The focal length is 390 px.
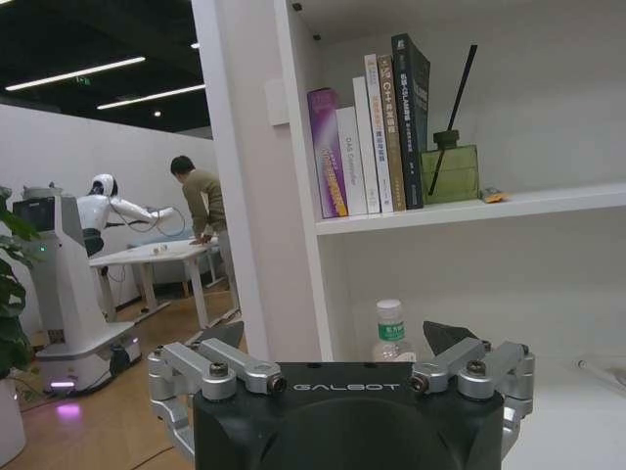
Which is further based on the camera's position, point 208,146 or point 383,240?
point 208,146

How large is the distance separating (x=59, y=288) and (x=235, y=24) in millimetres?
2302

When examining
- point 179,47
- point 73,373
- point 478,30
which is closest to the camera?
point 478,30

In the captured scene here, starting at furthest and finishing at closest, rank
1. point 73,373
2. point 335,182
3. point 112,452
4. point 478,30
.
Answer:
point 73,373, point 112,452, point 478,30, point 335,182

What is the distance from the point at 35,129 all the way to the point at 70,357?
8.129 feet

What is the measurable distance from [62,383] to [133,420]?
68.7cm

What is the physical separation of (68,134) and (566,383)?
4.693 metres

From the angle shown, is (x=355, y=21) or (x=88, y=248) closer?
(x=355, y=21)

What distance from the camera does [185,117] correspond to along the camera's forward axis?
20.304ft

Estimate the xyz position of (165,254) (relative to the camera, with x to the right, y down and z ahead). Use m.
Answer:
(-1.290, 0.123, 3.333)

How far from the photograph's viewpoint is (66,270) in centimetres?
240.4

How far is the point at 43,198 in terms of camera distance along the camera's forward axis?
2.380m

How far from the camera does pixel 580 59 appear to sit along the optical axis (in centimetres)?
67.4

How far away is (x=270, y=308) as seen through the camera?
902mm

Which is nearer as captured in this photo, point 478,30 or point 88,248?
point 478,30

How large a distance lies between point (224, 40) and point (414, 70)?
17.41 inches

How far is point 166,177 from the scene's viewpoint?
5.295m

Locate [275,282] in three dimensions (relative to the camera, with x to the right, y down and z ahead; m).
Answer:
(-0.090, 0.098, 0.887)

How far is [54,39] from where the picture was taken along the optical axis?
5594 mm

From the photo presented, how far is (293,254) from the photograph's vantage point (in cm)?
86.4

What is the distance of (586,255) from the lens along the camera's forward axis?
28.59 inches

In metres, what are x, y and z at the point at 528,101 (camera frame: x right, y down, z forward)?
(0.396, -0.256, 0.704)

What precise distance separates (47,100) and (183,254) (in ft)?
14.272
